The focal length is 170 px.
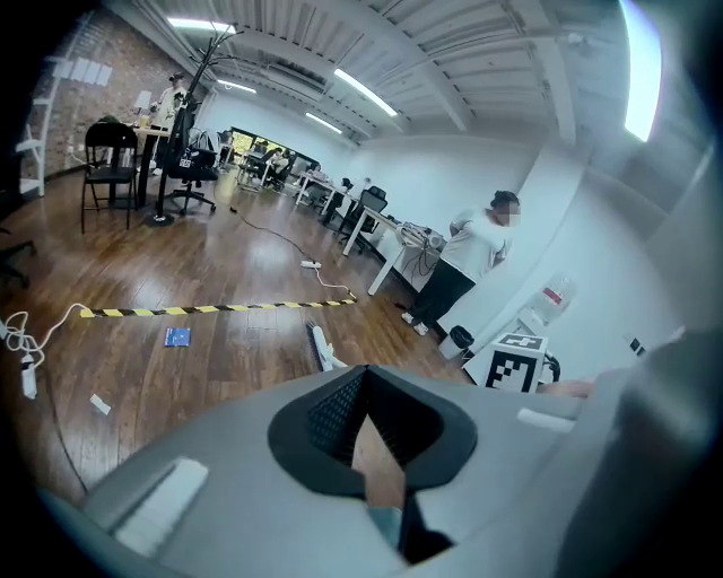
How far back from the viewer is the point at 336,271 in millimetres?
1887

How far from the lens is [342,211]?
4.474 meters

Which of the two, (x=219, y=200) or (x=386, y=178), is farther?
(x=386, y=178)

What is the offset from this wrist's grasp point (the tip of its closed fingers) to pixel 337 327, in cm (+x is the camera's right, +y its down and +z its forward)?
(-18.5, 25.7, 105.9)

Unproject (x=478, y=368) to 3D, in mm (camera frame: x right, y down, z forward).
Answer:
(1131, 829, 1378)

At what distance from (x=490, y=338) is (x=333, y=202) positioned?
3898 millimetres

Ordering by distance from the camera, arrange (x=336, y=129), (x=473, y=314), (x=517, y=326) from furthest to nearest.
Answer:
(x=336, y=129)
(x=473, y=314)
(x=517, y=326)

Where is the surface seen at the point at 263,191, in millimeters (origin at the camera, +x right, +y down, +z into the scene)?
(-2262, -2129, 3321)

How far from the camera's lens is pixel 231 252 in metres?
1.191

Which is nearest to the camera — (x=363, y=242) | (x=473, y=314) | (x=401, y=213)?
(x=473, y=314)

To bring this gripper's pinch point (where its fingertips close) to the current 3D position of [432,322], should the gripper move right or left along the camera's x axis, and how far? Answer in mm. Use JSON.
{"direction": "right", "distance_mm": 702}

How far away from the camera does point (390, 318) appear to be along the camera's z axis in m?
1.635

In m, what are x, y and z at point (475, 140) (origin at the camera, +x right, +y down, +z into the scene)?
(1.727, -2.207, 1.865)

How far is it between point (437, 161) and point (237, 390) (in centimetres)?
361.2

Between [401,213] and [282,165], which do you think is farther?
[282,165]

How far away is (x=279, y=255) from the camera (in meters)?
1.545

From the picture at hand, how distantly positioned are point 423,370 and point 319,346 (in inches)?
38.38

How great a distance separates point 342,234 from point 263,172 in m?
2.821

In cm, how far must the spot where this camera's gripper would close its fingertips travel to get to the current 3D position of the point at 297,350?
88.9

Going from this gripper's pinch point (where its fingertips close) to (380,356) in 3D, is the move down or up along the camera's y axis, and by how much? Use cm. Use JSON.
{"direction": "down", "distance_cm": 45.8}

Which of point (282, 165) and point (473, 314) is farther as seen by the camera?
point (282, 165)

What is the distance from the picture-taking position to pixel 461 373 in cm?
143.2

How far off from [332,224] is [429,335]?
3.074 m

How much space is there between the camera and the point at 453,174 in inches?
85.30

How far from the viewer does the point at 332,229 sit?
10.878 feet

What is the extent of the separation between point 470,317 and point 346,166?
594.9cm

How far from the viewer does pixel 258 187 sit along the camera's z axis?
336.9cm
